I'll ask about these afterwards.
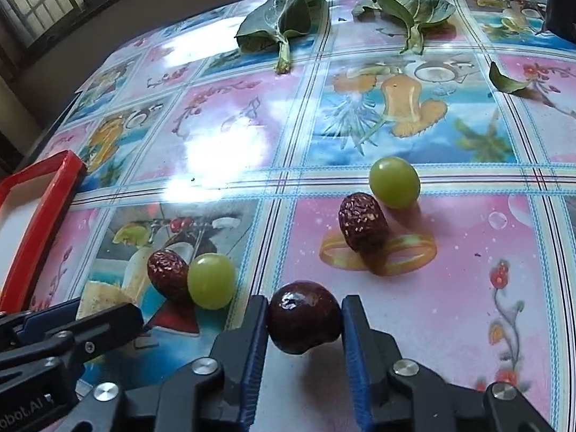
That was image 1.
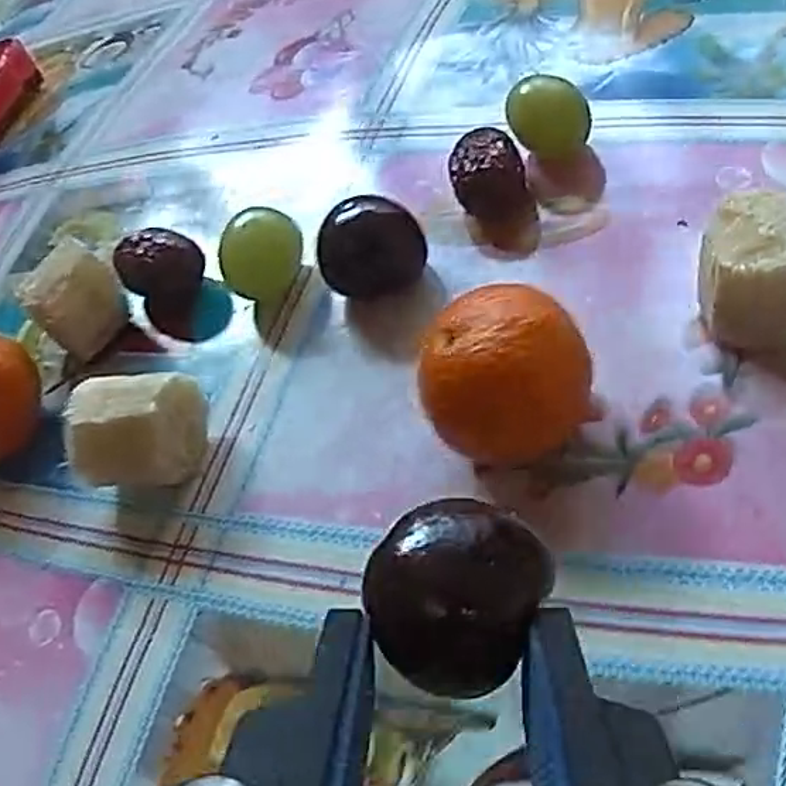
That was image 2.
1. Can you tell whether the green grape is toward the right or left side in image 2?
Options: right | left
left
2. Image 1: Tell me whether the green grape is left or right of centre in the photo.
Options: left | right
right
